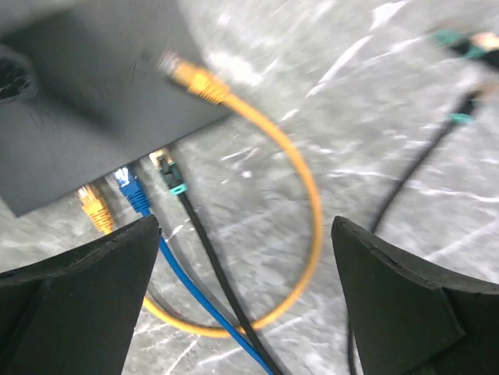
In this image, the yellow plug at pixel (94, 206) sits on the gripper's left.
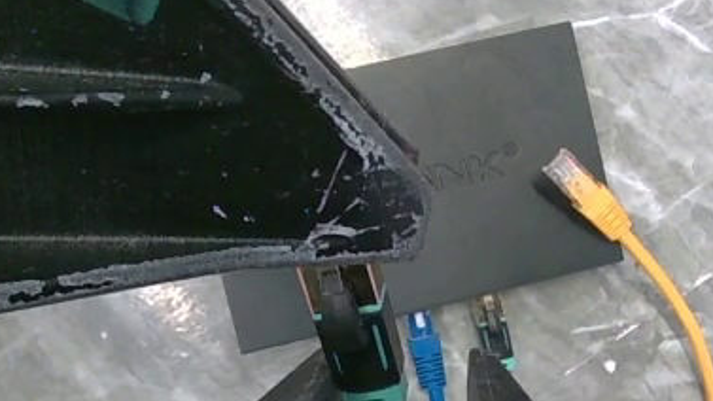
In this image, the yellow plug at pixel (591, 195) sits on the gripper's right.
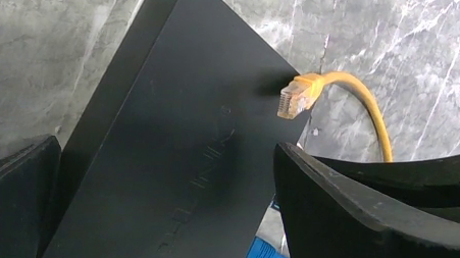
In this image, the blue plug at pixel (261, 252) sits on the gripper's right.
